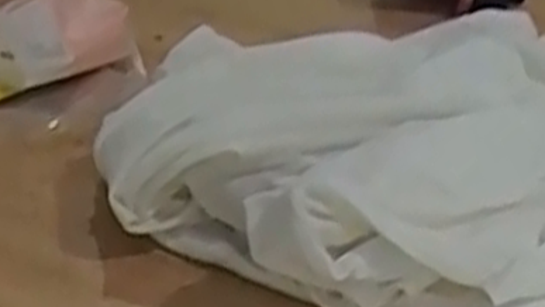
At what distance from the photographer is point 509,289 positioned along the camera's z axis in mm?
584

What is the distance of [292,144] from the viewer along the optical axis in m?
0.643

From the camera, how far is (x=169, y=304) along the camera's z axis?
24.43 inches

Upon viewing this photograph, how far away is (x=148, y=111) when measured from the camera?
2.218ft

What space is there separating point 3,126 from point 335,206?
13.15 inches

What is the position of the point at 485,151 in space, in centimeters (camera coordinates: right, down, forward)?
(12.6, -0.1, 63.3)

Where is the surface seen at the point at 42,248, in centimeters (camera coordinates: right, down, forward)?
(-15.0, 6.2, 66.8)

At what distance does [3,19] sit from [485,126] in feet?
1.308

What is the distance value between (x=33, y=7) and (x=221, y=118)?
27.2 cm

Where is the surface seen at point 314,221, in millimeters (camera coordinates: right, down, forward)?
(21, 34, 523)

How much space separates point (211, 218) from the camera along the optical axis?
0.675 metres

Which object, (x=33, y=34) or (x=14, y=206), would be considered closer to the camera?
(x=14, y=206)

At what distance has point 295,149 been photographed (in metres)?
0.641

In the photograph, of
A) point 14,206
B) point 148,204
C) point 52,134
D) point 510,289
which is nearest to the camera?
point 510,289

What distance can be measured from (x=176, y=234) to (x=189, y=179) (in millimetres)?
50

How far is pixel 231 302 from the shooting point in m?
0.628

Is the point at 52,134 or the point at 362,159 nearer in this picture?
the point at 362,159

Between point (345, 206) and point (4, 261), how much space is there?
247 mm

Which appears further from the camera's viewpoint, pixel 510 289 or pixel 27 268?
pixel 27 268

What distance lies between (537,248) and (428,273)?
2.39 inches

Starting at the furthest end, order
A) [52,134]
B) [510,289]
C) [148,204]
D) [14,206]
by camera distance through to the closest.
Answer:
1. [52,134]
2. [14,206]
3. [148,204]
4. [510,289]

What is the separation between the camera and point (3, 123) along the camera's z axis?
775mm

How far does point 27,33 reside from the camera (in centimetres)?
81.0
